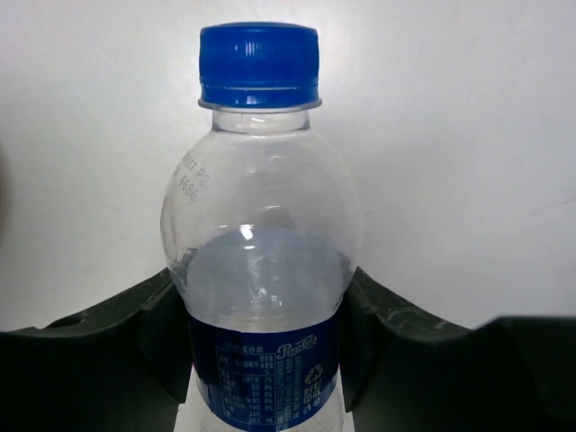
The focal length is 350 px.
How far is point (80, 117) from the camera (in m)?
0.237
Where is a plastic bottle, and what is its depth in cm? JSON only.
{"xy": [261, 224], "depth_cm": 9.4}
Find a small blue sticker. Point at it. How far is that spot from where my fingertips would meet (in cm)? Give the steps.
Where the fingertips would meet: pixel (268, 259), depth ≈ 14.9 cm
Small blue sticker: pixel (265, 382), depth ≈ 9.8 cm
Forward = object depth − fingertip depth = 9.8 − 14.9 = -5.1 cm
Right of the fingertips ≈ 0.1 cm
Down from the fingertips ≈ 2.8 cm
Total distance = √(forward² + right² + down²) = √((-5.1)² + 0.1² + 2.8²) = 5.8 cm
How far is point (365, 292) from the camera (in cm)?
9.7
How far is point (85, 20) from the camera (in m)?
0.222
